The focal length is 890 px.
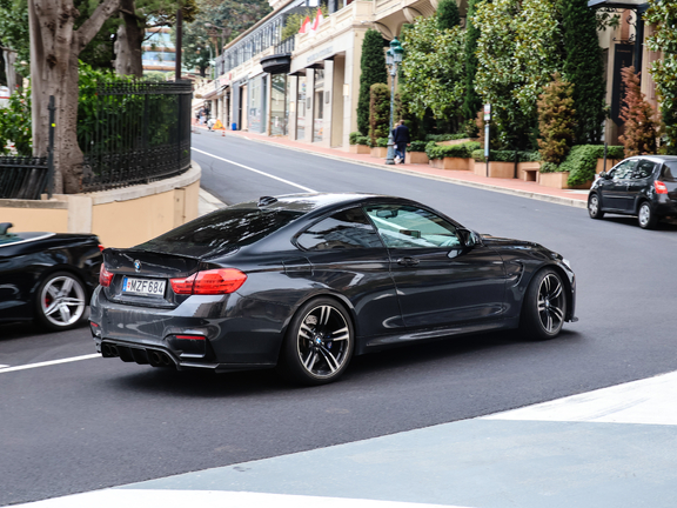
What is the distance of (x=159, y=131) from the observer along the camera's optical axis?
15.9 metres

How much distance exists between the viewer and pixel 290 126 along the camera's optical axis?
223 ft

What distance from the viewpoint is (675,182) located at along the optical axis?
18433 millimetres

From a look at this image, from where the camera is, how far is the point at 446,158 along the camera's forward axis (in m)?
37.2

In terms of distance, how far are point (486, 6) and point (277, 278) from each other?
93.7 feet

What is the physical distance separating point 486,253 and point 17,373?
3.94 metres

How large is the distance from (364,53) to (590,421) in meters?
45.4

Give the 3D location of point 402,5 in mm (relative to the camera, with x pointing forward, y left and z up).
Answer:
(46494, -3363, 13049)

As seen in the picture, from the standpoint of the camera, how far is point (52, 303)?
891 centimetres

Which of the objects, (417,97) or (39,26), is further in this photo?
(417,97)

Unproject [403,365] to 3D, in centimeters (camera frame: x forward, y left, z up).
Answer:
(714, -53, -90)

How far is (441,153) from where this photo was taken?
3758cm

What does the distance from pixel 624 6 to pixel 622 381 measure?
23853 mm

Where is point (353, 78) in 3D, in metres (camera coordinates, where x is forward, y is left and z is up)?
(51.59, -0.86, 10.23)

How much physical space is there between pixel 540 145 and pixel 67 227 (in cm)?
2048

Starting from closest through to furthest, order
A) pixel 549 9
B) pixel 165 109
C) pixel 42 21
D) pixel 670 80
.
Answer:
pixel 42 21, pixel 165 109, pixel 670 80, pixel 549 9

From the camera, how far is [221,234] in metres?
6.57

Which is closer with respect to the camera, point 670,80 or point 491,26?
point 670,80

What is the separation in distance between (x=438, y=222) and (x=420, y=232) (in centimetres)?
28

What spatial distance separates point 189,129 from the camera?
19.5m

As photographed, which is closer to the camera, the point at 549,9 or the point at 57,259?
the point at 57,259

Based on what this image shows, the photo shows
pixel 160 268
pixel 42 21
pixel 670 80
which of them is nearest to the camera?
pixel 160 268

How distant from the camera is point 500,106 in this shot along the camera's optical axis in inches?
1288
